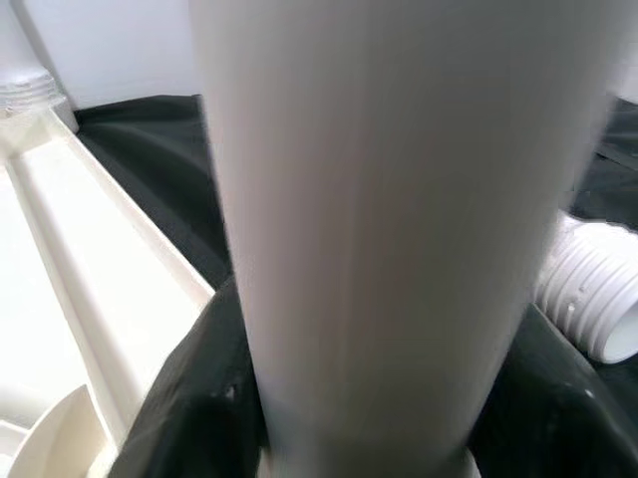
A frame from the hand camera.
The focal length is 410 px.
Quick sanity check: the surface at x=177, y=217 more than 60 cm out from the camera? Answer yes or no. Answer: No
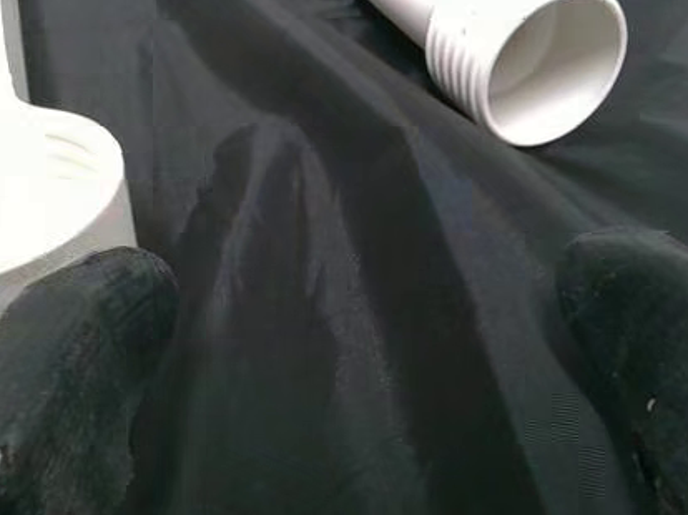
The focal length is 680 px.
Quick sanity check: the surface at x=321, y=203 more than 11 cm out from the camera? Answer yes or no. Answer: Yes
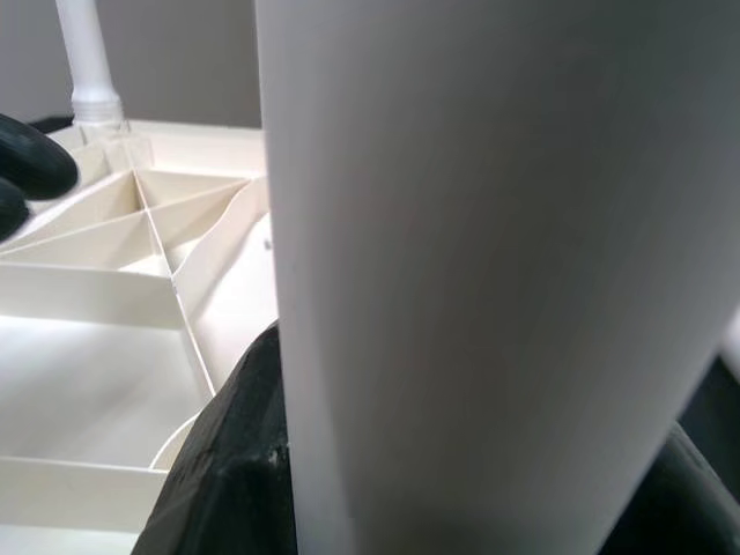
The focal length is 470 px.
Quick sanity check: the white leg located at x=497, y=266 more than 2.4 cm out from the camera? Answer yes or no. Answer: Yes
